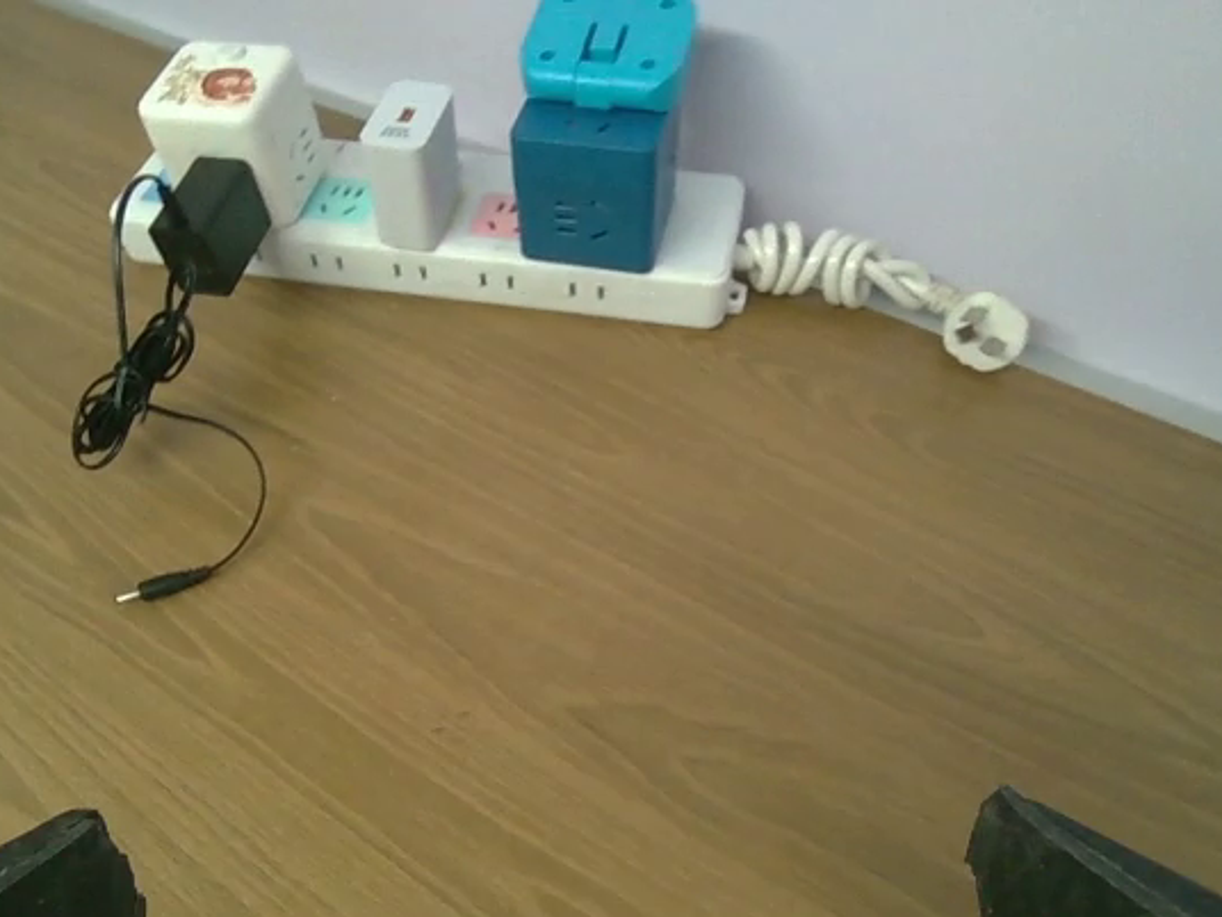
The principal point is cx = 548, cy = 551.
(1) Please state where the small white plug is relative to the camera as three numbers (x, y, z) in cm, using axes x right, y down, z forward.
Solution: (-5.5, -15.9, 36.3)
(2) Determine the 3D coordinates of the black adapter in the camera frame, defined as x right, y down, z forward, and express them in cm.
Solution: (-13.9, -13.5, 36.3)
